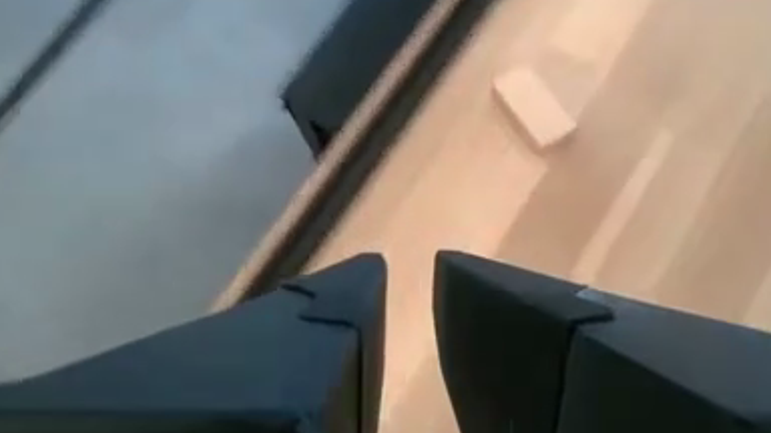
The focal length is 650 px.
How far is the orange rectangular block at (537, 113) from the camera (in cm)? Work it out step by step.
True span ≈ 6.1 cm
Endpoints: (507, 73), (558, 140)
Span in pixels = sqrt((558 - 507)^2 + (140 - 73)^2) = 84 px
Distance = focal length * true span / span in pixels = 650 * 6.1 / 84 = 47.2 cm
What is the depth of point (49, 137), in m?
1.580
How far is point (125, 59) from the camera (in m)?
1.641
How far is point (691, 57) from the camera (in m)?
0.450
